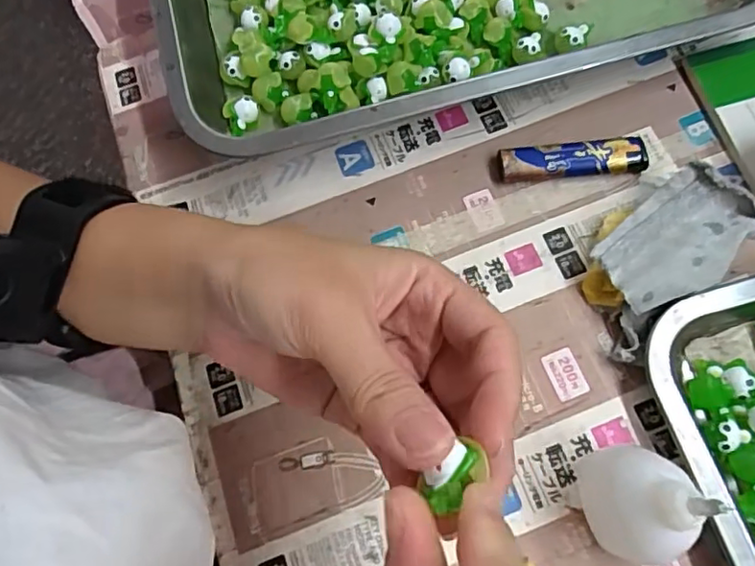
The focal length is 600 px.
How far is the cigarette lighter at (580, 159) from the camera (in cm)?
33.4
